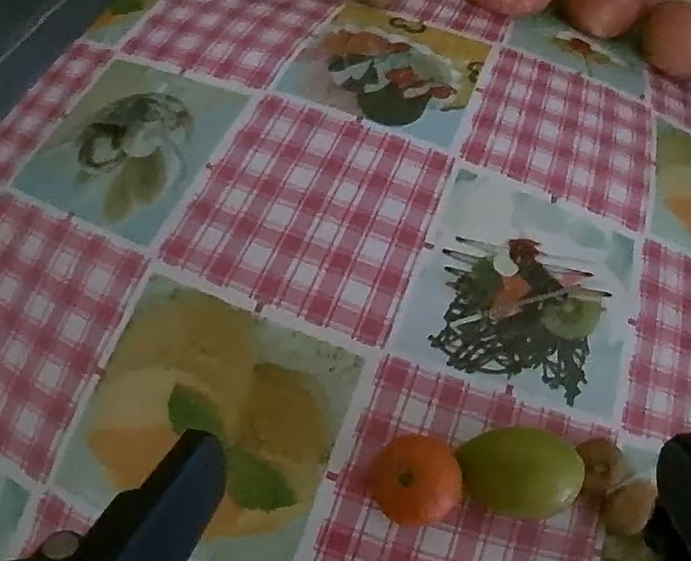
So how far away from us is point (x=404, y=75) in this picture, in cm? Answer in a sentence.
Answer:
Point (x=404, y=75) has a depth from the camera of 31.4cm.
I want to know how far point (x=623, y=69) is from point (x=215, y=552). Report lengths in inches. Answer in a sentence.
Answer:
The distance of point (x=623, y=69) from point (x=215, y=552) is about 16.5in.
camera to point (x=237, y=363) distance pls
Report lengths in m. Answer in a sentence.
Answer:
Point (x=237, y=363) is at a depth of 0.230m.
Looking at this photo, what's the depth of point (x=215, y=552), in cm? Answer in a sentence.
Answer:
The depth of point (x=215, y=552) is 19.3cm.
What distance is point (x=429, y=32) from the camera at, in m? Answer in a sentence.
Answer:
From where the picture was taken, point (x=429, y=32) is about 0.339m away.
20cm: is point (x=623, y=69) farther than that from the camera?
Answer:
yes
